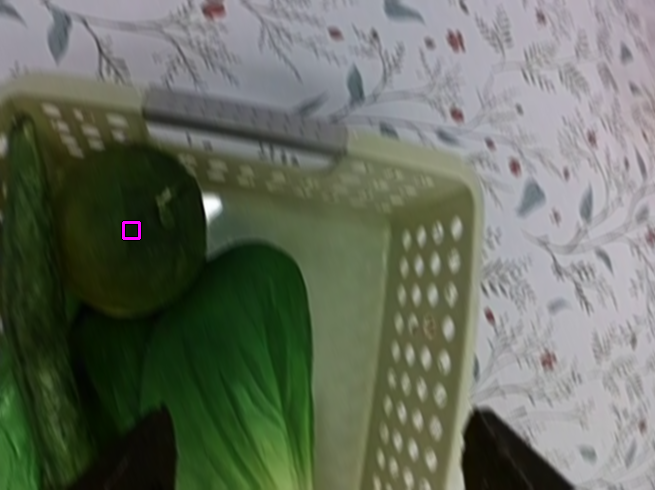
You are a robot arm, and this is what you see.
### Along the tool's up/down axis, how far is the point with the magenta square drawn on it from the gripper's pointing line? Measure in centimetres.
0.4 cm up

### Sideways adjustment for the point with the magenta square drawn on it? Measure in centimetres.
7.4 cm to the left

